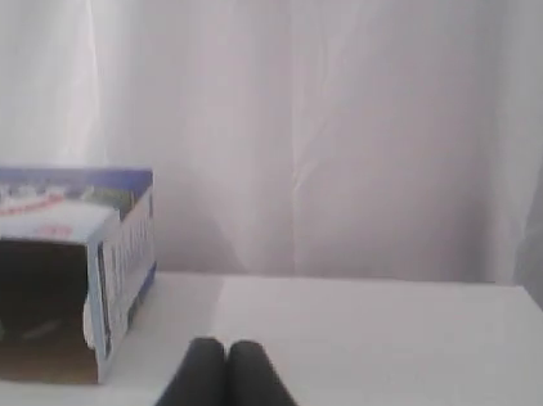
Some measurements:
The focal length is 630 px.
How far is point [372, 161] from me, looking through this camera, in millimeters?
approximately 813 mm
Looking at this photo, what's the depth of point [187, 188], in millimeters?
approximately 840 mm
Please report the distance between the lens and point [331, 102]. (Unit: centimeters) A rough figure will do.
approximately 79 cm
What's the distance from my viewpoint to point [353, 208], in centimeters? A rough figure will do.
approximately 83 cm
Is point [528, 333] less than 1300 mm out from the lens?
yep
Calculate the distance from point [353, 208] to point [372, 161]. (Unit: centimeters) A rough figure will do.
approximately 7 cm
